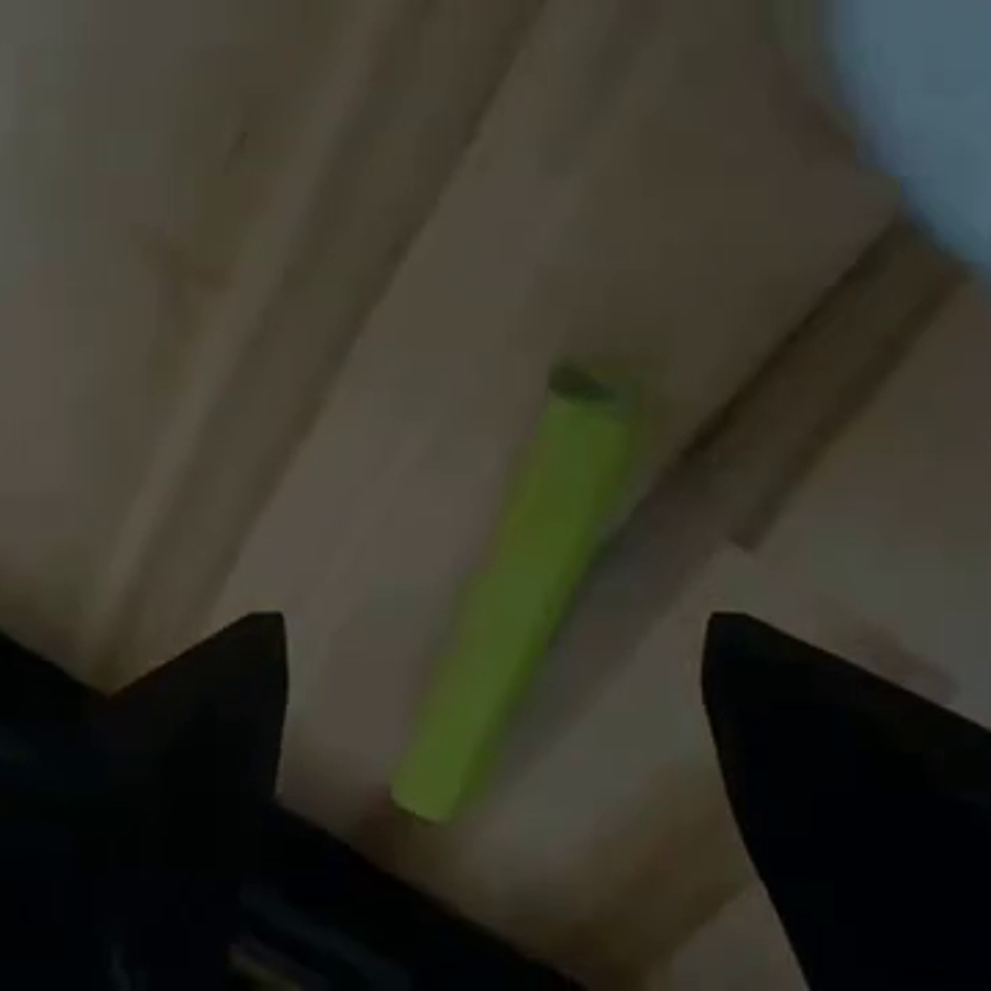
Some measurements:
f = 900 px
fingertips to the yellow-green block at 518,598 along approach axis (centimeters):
3
